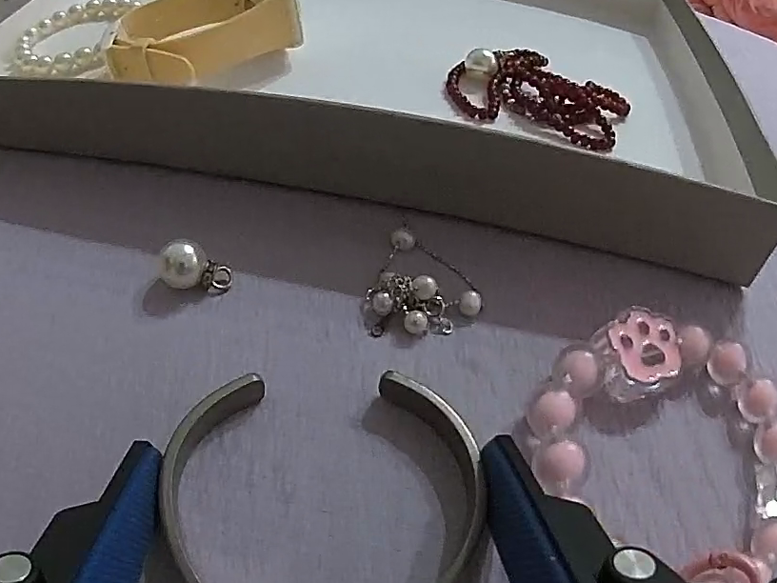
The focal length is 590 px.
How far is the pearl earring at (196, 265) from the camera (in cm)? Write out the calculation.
Physical size: about 1.9 cm
Opposite edges: (158, 262), (230, 269)
Size in the image = sqrt((230 - 158)^2 + (269 - 262)^2) = 72 px
Depth = focal length * physical size / size in the image = 590 * 1.9 / 72 = 15.6 cm
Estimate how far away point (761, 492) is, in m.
0.112
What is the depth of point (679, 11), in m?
0.229
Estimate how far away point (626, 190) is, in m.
0.141
